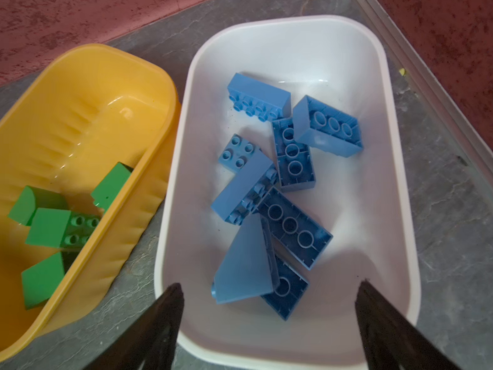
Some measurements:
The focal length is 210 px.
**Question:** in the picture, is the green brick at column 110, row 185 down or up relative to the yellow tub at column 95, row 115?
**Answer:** down

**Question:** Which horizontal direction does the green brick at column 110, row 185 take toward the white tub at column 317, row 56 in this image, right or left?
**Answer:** right

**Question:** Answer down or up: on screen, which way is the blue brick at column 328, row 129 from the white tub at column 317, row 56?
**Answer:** down

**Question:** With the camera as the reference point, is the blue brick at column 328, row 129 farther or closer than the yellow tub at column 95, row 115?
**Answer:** closer

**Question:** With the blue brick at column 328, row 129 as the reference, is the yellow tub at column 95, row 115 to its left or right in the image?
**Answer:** left

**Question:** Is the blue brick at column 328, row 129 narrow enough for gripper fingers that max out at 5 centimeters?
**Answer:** Yes.

